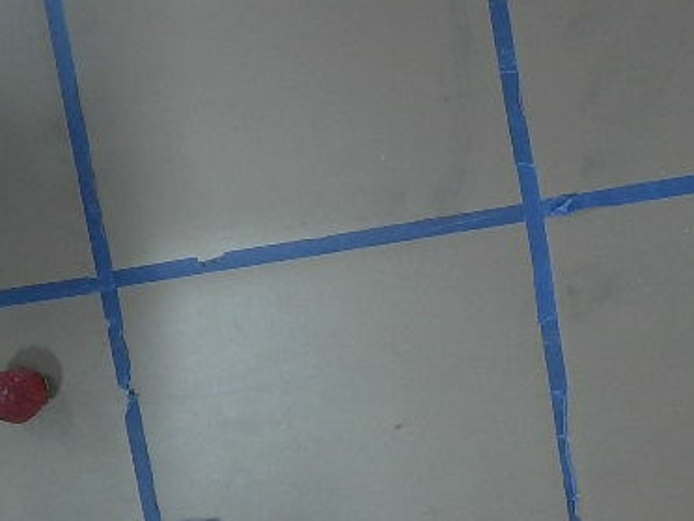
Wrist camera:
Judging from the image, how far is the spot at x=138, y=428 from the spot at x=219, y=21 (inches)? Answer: 9.3 in
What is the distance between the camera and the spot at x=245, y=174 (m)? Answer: 0.487 m
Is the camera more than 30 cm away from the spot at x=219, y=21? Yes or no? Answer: yes
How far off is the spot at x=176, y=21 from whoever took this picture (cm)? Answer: 48.2 cm
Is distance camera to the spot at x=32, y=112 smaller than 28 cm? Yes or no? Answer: no
